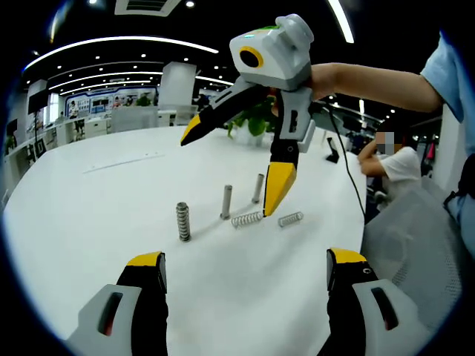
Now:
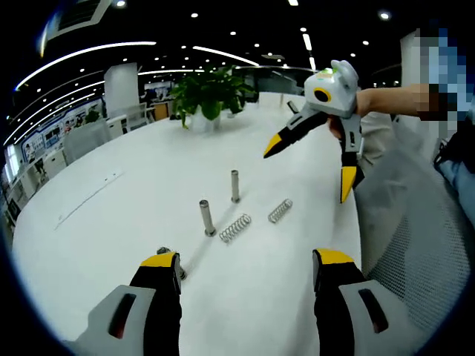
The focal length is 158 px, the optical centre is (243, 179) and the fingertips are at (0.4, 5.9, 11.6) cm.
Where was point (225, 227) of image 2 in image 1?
[238, 215]
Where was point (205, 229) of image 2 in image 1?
[221, 213]
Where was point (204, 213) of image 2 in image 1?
[226, 195]
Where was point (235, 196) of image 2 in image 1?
[256, 197]
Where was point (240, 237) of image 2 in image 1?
[249, 228]
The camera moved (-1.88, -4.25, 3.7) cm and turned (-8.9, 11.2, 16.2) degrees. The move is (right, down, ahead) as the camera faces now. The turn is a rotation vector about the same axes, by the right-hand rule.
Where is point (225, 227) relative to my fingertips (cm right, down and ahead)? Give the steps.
Same point in image 1: (238, 215)
Lens distortion: small
Without the rotation = (238, 215) rotated by (8.9, -11.2, -16.2) degrees = (214, 195)
Parallax in y = 195 - 227 = -32 px
Pixels from centre = 195 - 179 = 16 px
Depth = (focal length * move down - pixels from centre * move ahead) / parallax = (158 * (-4.25) - 16 * 3.7) / (-32) = (-671.5 - 59.2) / (-32) = -730.7 / (-32) = 22.8 cm
Right of the camera: about -2.8 cm
Down from the camera: about 7.2 cm
Offset = (right, down, depth) - fingertips = (-2.8, 7.2, 22.8) - (0.4, 5.9, 11.6) = (-3.2, 1.3, 11.2) cm
Between the fingers? no
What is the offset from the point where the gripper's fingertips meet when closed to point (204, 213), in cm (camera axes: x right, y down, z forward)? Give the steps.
Same point in image 1: (226, 195)
Lens distortion: small
Without the rotation = (226, 195) rotated by (8.9, -11.2, -16.2) degrees = (196, 179)
Parallax in y = 179 - 213 = -34 px
Pixels from centre = 179 - 179 = 0 px
Depth = (focal length * move down - pixels from centre * move ahead) / parallax = (158 * (-4.25) - 0 * 3.7) / (-34) = (-671.5 - 0) / (-34) = -671.5 / (-34) = 19.8 cm
Right of the camera: about -5.1 cm
Down from the camera: about 4.5 cm
Offset = (right, down, depth) - fingertips = (-5.1, 4.5, 19.8) - (0.4, 5.9, 11.6) = (-5.5, -1.4, 8.2) cm
Between the fingers? no
